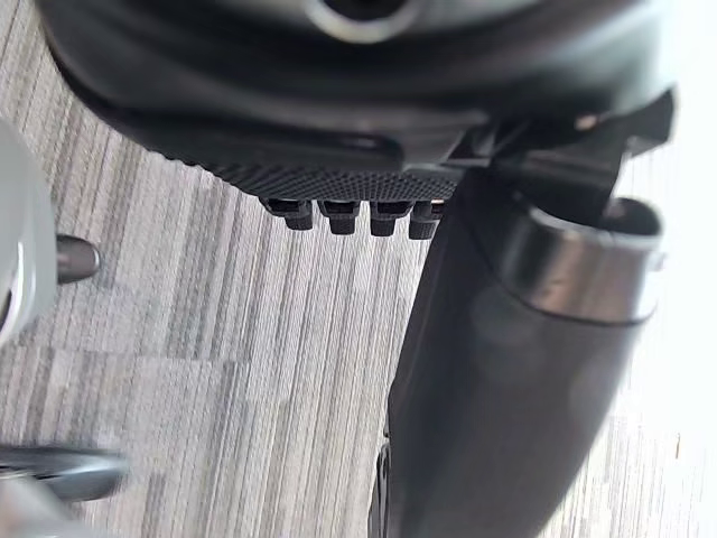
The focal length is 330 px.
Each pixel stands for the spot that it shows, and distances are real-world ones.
- Euclidean the spot at (139, 253)–the spot at (567, 214): 58.5 cm
- Euclidean the spot at (7, 445)–the spot at (306, 331): 42.6 cm
- Euclidean the spot at (261, 314)–the spot at (387, 512): 53.5 cm
- the spot at (261, 314) depth estimate: 57.1 cm
